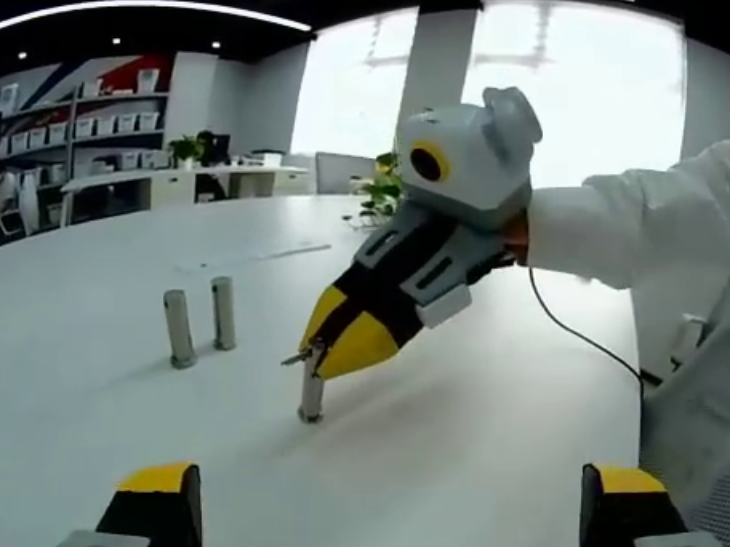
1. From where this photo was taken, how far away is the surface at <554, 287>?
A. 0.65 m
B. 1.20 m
A. 0.65 m
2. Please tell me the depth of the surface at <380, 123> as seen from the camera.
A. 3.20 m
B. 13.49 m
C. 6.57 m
A. 3.20 m
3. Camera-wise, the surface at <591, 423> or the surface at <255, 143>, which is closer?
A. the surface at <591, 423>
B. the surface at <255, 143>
A. the surface at <591, 423>
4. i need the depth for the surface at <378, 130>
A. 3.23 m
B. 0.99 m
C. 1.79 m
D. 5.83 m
A. 3.23 m
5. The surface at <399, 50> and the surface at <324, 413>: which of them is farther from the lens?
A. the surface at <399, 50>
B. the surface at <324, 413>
A. the surface at <399, 50>
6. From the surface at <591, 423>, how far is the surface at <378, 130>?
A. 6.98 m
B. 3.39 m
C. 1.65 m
B. 3.39 m
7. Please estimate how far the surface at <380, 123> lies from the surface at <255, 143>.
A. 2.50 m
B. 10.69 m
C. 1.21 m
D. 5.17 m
A. 2.50 m
